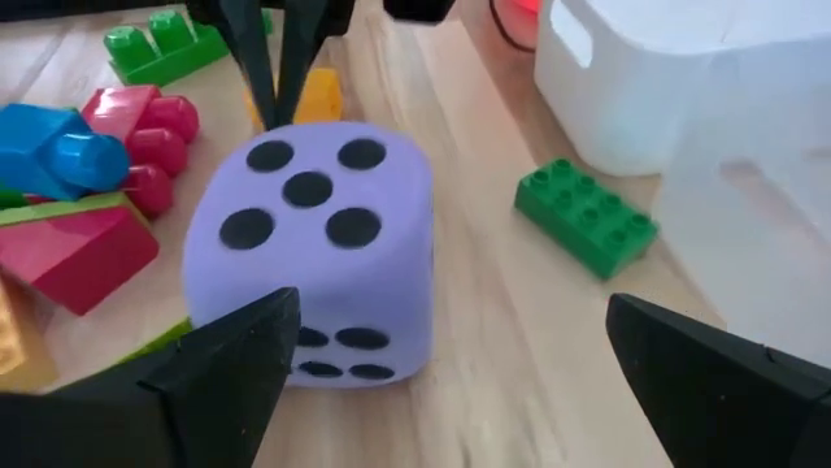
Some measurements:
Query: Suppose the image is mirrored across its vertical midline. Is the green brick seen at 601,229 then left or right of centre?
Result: Left.
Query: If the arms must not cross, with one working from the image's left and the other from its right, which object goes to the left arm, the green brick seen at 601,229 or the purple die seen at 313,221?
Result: The purple die.
